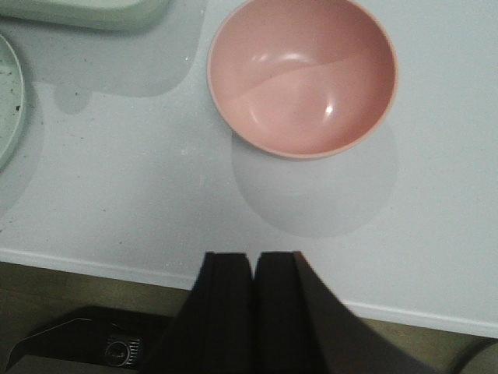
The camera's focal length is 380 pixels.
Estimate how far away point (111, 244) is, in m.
0.30
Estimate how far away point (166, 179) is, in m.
0.31
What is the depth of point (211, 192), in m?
0.31
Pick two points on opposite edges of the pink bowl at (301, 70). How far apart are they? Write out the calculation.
Real span ~ 13.3 cm
Edges: (208, 79), (396, 79)
Apparent span = 396 - 208 = 188 px
